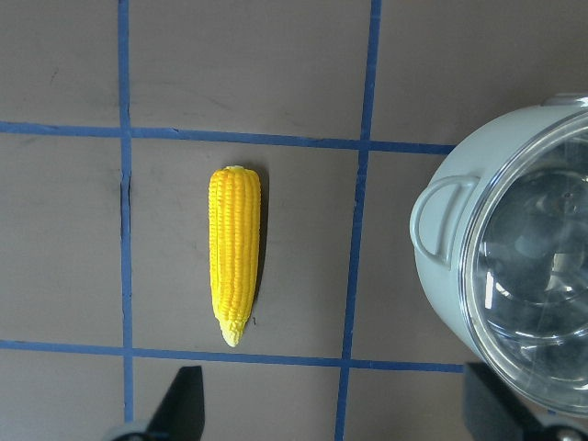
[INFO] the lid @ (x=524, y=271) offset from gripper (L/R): right: 20cm
